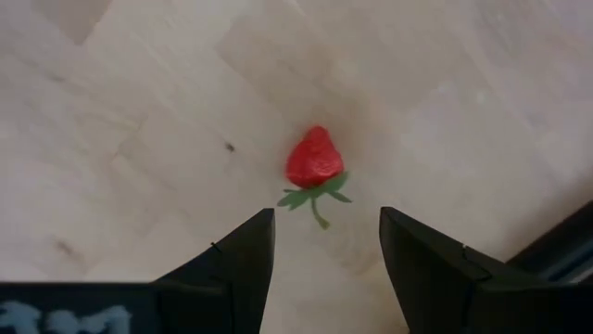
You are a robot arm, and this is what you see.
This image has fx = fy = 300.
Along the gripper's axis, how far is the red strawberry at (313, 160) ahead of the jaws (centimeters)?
5.7 cm ahead.
